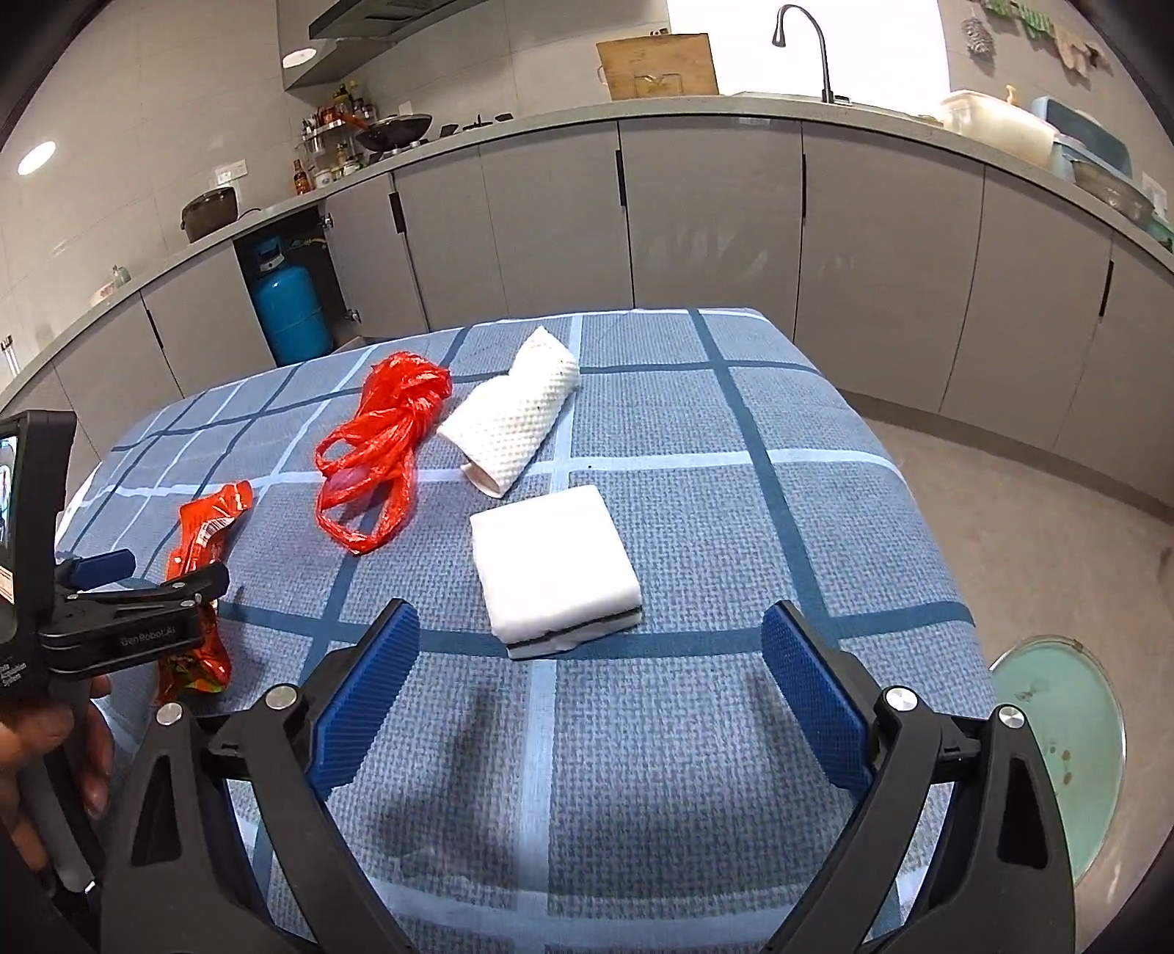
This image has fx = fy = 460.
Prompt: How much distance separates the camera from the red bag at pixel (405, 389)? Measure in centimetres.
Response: 25.8 centimetres

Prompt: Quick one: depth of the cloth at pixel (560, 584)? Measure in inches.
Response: 6.0 inches

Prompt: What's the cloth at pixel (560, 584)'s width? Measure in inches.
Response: 2.0 inches

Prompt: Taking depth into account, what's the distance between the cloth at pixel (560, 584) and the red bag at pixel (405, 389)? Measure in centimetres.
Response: 17.3 centimetres

